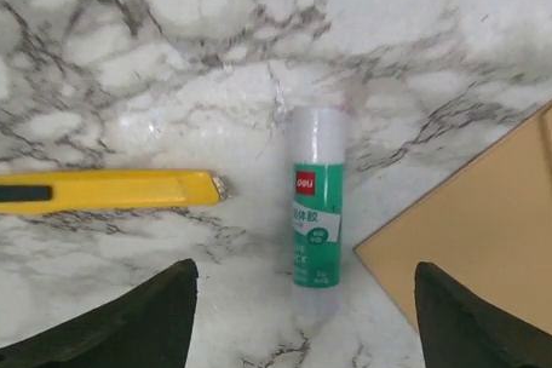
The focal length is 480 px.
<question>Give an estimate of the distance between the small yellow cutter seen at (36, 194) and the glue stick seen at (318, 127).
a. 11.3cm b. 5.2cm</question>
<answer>a</answer>
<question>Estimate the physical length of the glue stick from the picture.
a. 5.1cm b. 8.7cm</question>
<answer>b</answer>
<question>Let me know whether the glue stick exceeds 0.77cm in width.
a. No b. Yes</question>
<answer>b</answer>
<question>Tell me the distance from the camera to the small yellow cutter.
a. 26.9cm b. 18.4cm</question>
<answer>b</answer>
